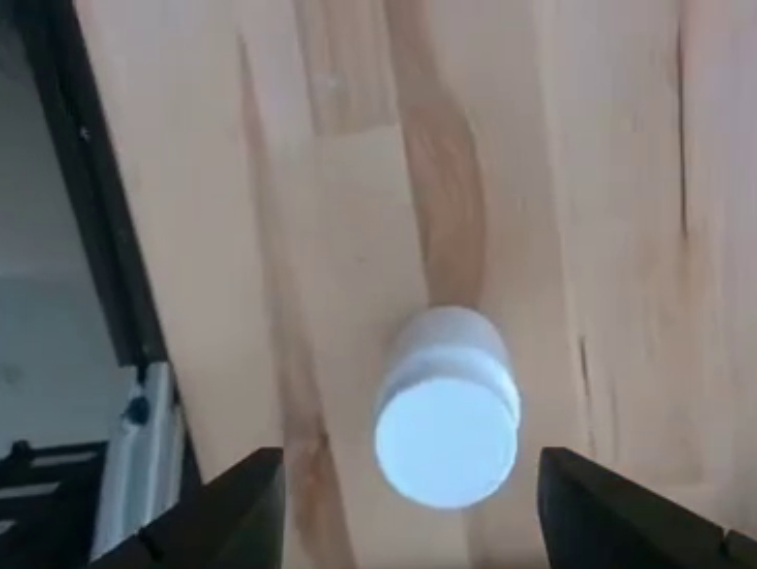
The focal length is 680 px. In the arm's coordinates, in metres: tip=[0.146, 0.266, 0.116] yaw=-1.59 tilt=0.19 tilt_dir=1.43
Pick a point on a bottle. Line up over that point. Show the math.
Bottle: at (447, 406)
Going straight down, the gripper lands at: (450, 365)
Error right in the image ~ 0.000 m
Error up in the image ~ -0.008 m
Image right, in the arm's axes = (cos(yaw), sin(yaw)) = (cos(-1.59), sin(-1.59)) = (-0.019, -1.000)
Image up, in the arm's axes = (-sin(yaw), cos(yaw)) = (1.000, -0.019)
Move = error right * image right + error up * image up = 0.000 * (-0.019, -1.000) + (-0.008) * (1.000, -0.019) = (-0.008, 0.000) m
New position = tip + move = (0.146, 0.266) + (-0.008, 0.000) = (0.138, 0.266) m
Distance to move = sqrt((-0.008)**2 + 0.000**2) = 0.008 m
Lined up already (within 0.02 m)? 0.008 < 0.02, so yes
